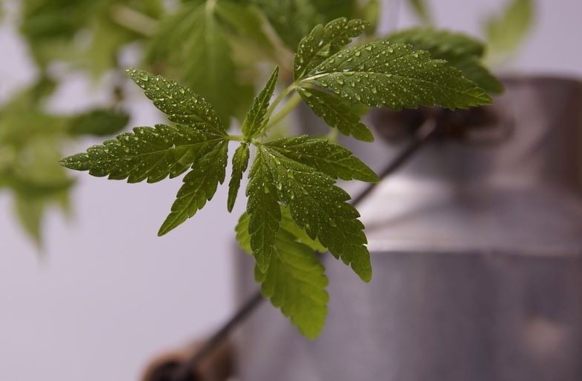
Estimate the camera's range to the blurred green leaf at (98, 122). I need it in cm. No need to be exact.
53
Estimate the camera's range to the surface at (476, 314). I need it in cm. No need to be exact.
46
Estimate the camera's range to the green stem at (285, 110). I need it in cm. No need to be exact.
36
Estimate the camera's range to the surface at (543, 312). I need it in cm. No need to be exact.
46
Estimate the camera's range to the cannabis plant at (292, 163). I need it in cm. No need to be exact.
31
